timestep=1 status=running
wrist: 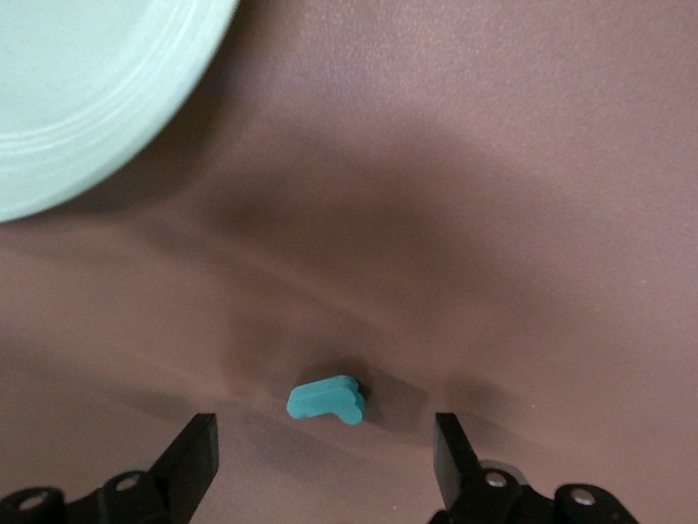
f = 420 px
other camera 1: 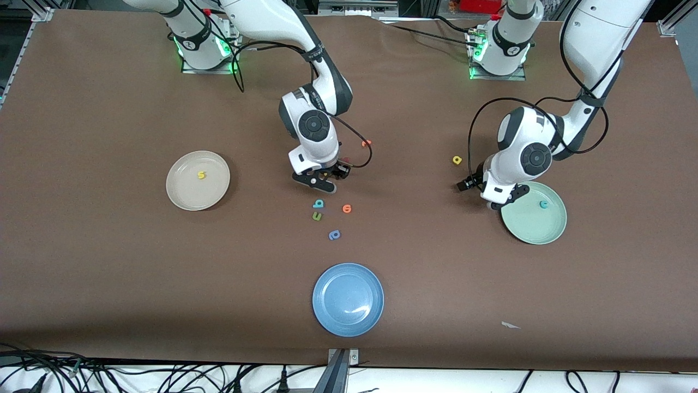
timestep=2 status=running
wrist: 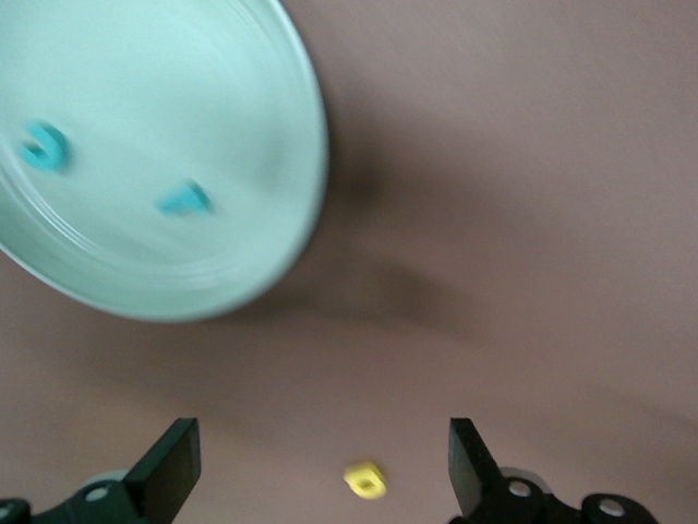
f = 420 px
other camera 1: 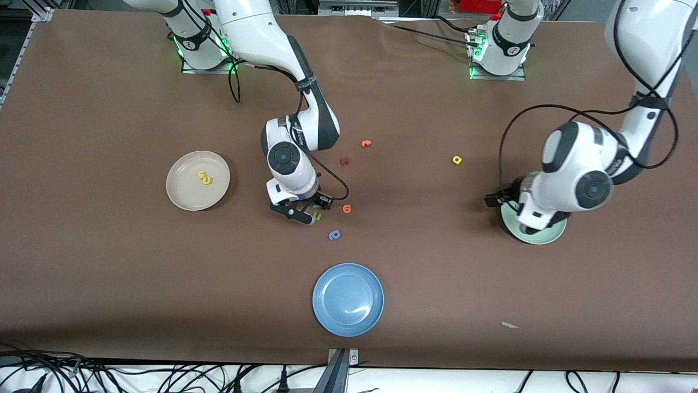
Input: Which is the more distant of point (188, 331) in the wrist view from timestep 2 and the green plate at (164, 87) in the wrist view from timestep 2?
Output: point (188, 331) in the wrist view from timestep 2
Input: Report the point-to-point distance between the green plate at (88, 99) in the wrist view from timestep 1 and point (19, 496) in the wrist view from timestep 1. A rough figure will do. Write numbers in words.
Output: ten centimetres
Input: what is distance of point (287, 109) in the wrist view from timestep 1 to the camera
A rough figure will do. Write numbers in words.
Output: twelve centimetres
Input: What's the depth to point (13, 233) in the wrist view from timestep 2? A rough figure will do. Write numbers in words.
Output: twenty-three centimetres
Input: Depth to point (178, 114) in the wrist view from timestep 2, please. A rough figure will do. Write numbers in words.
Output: twenty-one centimetres
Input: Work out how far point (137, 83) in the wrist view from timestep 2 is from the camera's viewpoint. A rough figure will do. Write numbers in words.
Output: twenty-one centimetres
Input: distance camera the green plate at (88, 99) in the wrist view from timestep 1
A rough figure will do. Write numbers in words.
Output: twelve centimetres
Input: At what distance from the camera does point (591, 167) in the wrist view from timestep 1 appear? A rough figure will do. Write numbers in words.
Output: twelve centimetres
